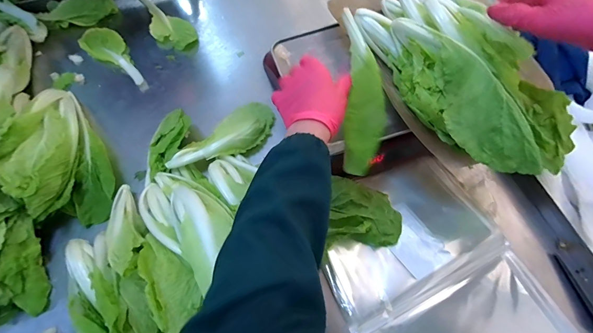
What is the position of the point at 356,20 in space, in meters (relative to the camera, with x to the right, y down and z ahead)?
(0.094, -0.229, 0.495)

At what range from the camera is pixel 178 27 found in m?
0.73

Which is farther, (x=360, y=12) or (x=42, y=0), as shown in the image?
(x=42, y=0)

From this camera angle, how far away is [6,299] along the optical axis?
0.46 meters

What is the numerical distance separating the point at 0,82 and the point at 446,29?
0.74 metres

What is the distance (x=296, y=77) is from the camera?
41.3cm

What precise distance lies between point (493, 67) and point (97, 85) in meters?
0.74

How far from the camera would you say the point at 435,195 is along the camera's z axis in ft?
1.72

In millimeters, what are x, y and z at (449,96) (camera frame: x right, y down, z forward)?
(203, -93, 421)

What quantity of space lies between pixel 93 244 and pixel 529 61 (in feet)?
2.38

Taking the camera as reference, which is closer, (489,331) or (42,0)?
(489,331)

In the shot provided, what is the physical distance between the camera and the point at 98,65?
694 millimetres

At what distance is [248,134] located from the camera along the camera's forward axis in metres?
0.57

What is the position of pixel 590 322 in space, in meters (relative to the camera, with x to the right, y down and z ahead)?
(0.429, 0.228, 0.464)

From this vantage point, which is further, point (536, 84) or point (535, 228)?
point (535, 228)

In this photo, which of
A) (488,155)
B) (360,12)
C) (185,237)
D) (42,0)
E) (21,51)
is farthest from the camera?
(42,0)

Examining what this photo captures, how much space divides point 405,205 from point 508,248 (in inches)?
6.40

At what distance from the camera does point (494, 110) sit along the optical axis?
1.236 feet

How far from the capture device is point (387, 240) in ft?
1.59

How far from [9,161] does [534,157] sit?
2.399 feet

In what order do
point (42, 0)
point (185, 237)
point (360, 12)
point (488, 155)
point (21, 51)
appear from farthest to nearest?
point (42, 0) > point (21, 51) > point (360, 12) > point (185, 237) > point (488, 155)

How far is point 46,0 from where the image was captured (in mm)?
736

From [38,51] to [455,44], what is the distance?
0.86 m
